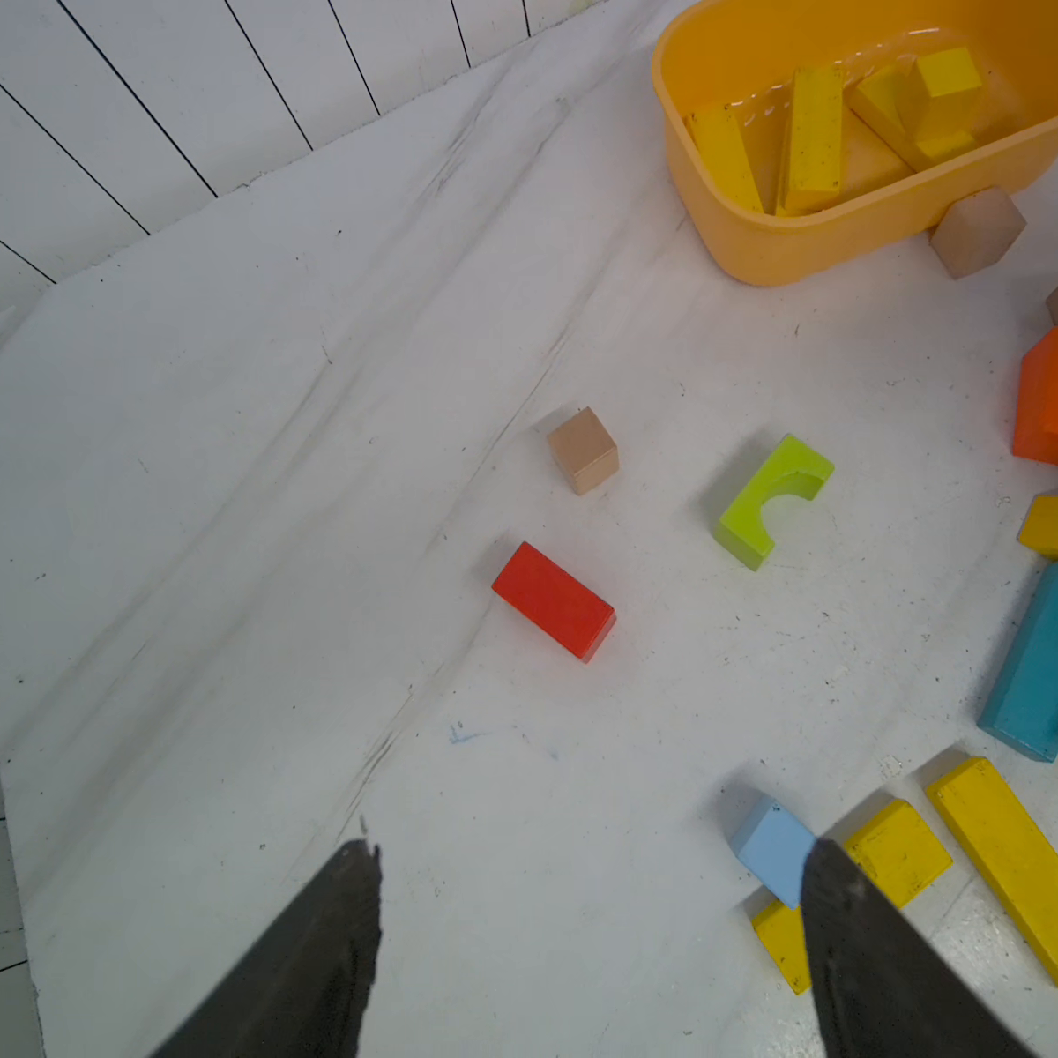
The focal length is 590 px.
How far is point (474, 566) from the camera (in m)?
0.338
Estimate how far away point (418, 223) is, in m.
0.406
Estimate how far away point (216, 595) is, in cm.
34.8
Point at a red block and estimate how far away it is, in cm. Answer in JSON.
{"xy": [555, 600], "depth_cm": 29.9}
